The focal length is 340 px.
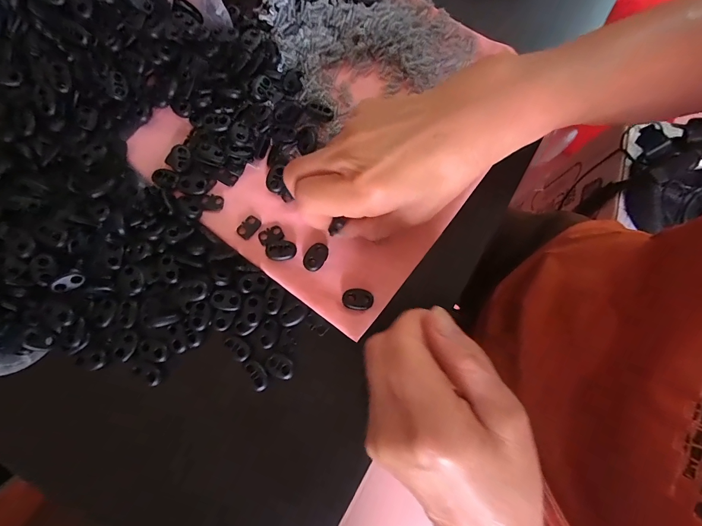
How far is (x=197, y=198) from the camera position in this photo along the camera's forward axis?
250mm

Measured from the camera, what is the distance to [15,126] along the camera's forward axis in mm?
247

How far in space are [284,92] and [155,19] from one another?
4.07 inches

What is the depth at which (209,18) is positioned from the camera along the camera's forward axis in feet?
0.85

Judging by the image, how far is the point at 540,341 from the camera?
309 millimetres

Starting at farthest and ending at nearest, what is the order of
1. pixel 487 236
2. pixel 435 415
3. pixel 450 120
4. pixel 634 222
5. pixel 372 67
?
pixel 487 236, pixel 634 222, pixel 372 67, pixel 450 120, pixel 435 415

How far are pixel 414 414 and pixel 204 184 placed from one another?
21.5 cm

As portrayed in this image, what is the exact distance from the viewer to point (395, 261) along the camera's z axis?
24.7cm

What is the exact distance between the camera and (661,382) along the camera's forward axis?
0.21m

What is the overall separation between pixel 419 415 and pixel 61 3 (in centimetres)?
35.6

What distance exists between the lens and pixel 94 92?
9.91 inches

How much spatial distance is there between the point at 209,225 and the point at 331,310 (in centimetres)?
11.1

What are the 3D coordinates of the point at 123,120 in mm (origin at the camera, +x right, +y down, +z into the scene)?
(-175, -110, 258)

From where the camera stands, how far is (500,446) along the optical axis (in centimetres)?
14.6

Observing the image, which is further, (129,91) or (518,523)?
(129,91)

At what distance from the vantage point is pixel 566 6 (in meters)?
0.53

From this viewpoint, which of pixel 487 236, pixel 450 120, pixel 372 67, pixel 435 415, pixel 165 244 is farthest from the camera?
pixel 487 236

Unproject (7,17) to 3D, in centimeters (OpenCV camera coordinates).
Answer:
(-23.9, -17.1, 23.3)

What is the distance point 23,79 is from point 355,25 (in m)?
0.25

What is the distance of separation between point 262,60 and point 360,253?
0.17 meters

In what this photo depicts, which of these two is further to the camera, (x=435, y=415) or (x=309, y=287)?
(x=309, y=287)

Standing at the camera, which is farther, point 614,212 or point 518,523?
point 614,212

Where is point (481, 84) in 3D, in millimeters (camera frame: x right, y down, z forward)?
(72, -98, 185)
